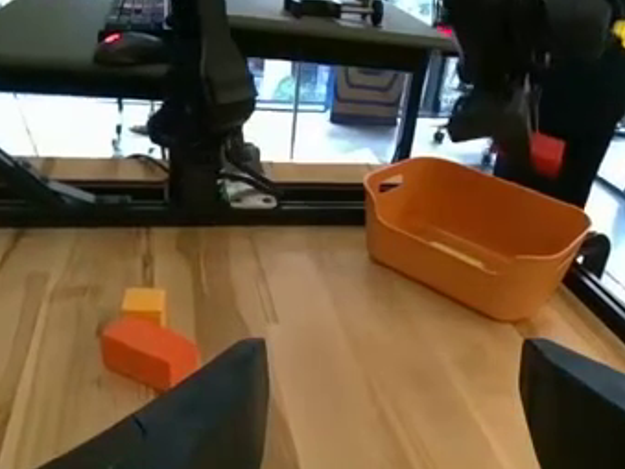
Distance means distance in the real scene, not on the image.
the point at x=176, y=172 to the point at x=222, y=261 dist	11.1 centimeters
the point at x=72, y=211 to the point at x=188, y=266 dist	13.5 centimeters
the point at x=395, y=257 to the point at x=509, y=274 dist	11.7 centimeters
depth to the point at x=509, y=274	50.2 centimeters
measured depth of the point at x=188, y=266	56.4 centimeters
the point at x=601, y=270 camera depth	63.0 centimeters
